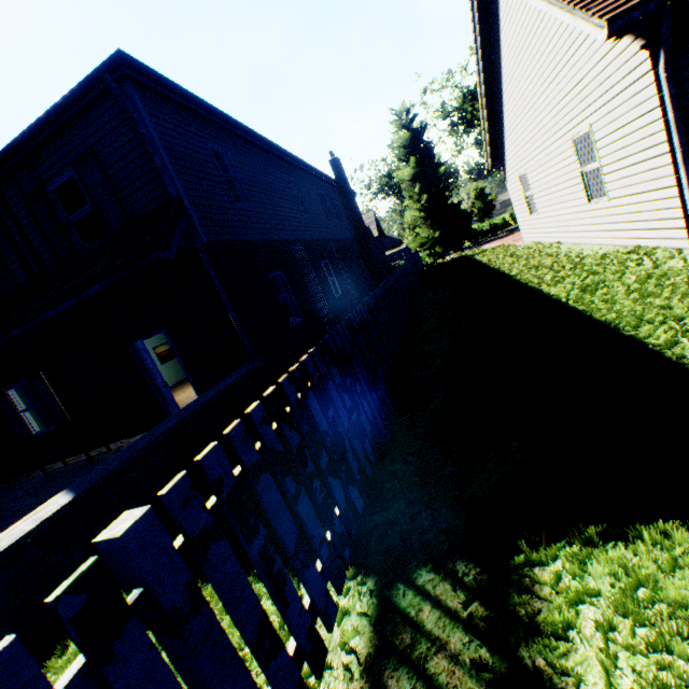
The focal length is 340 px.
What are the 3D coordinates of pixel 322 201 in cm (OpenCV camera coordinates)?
(-110, -711, 1717)

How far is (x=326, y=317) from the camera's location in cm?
1249

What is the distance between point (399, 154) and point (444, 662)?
36500 mm

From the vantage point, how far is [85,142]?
717 cm

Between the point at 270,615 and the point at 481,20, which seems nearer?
the point at 270,615

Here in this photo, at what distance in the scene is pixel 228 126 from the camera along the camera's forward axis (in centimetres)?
977

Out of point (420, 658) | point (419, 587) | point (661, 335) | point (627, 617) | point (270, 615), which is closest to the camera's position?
point (627, 617)

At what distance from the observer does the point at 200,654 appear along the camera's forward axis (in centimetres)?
114

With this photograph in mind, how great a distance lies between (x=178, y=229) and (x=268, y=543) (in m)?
6.70

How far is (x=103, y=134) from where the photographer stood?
23.1ft

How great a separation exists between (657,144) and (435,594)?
23.1 ft

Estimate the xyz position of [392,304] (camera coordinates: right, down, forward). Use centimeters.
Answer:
(101, -85, 728)

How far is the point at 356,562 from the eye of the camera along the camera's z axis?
7.72 feet

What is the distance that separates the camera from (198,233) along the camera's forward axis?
7.17 m

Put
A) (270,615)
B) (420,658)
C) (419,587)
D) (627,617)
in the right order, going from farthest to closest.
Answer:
1. (270,615)
2. (419,587)
3. (420,658)
4. (627,617)

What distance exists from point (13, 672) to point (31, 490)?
1046cm

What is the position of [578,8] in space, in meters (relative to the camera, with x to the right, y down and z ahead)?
(3.50, -5.03, 5.15)

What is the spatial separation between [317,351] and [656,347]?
3.19 metres

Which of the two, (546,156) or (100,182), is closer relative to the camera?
(100,182)

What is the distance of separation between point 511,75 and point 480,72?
1689mm

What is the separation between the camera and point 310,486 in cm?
209

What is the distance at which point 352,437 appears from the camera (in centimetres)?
292

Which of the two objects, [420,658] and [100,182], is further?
[100,182]
